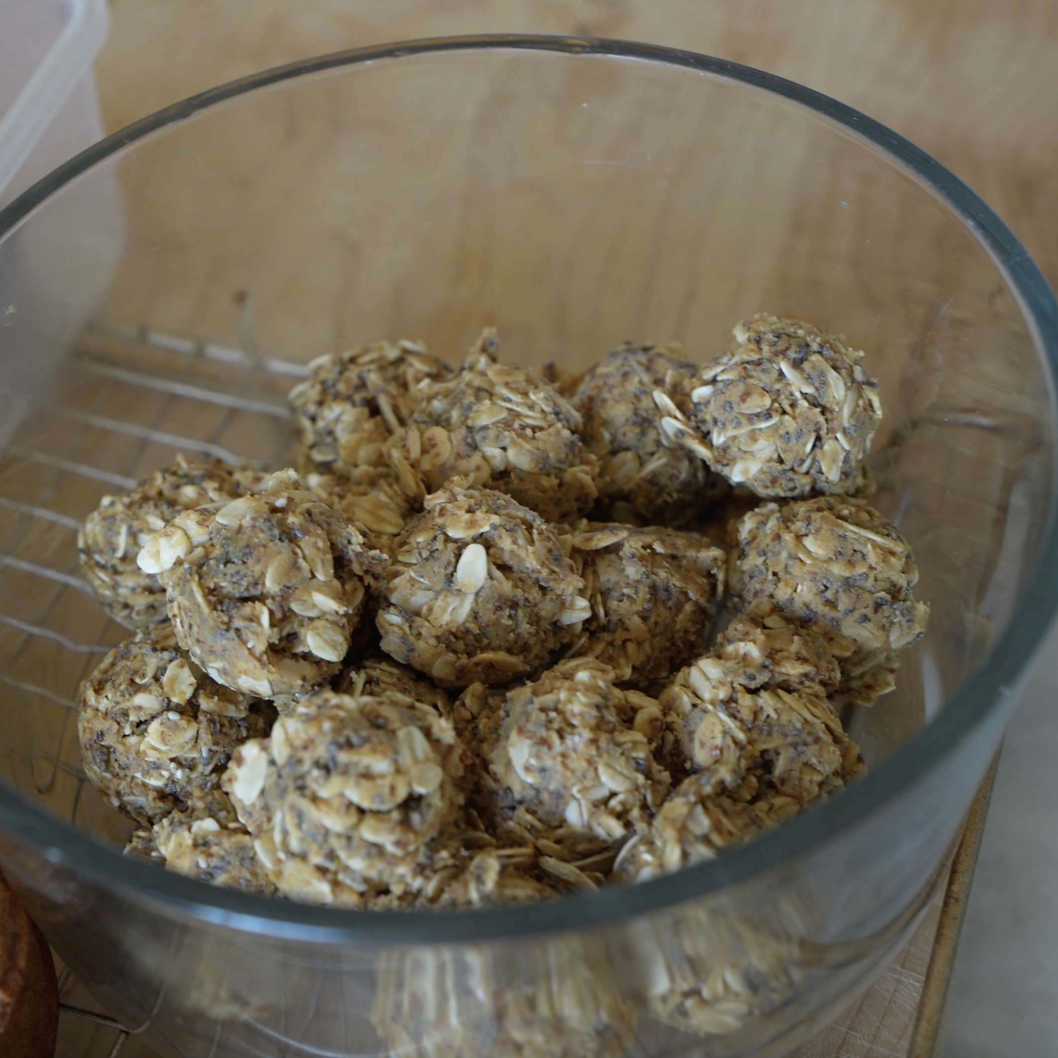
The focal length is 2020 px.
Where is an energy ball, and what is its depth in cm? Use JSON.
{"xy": [264, 588], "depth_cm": 35.7}
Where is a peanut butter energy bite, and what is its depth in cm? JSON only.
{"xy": [353, 800], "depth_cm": 32.6}
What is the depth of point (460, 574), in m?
0.365
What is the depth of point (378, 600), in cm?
37.2
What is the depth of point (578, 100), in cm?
46.5
